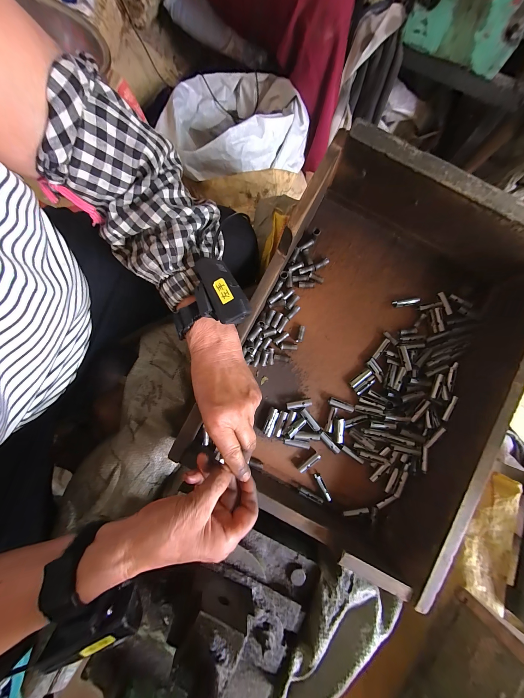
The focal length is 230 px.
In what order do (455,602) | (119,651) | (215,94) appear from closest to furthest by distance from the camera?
(119,651)
(455,602)
(215,94)

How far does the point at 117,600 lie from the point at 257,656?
0.183 meters

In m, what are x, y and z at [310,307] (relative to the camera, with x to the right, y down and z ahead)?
(0.075, -0.064, 0.361)

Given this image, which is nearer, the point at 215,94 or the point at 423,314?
the point at 423,314

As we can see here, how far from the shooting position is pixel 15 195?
7.44 inches

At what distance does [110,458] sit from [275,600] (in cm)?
27.7

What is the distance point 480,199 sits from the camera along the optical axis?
0.266m

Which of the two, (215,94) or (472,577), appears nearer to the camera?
(472,577)

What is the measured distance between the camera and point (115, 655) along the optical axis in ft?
0.891

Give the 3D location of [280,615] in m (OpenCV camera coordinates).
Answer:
(0.022, 0.314, 0.275)

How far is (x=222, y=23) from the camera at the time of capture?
0.640m

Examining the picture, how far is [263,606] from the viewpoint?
0.896 ft

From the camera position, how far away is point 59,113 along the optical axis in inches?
6.69

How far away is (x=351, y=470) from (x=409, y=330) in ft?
0.745

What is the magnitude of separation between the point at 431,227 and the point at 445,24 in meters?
0.466

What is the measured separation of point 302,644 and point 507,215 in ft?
1.803

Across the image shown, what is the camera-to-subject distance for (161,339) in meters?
0.350

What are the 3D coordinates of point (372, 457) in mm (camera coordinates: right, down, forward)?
(154, 151, 325)

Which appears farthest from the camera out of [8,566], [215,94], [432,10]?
[215,94]

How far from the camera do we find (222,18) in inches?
24.77

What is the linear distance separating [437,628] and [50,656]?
0.489 meters

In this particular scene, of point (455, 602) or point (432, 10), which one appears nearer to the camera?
point (455, 602)

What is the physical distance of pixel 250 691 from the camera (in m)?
0.276
